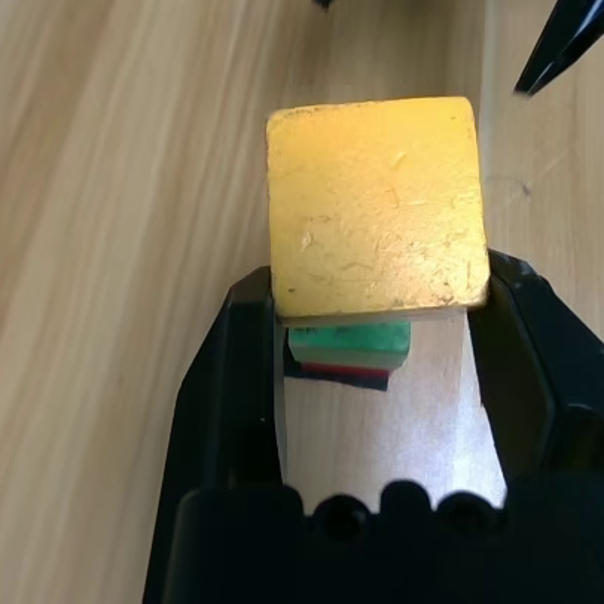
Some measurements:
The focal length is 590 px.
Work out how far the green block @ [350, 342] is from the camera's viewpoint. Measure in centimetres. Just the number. 19.7
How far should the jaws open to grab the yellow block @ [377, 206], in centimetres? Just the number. 4.0
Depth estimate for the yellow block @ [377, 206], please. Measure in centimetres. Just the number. 10.9
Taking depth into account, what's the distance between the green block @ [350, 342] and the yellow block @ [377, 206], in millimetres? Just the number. 96
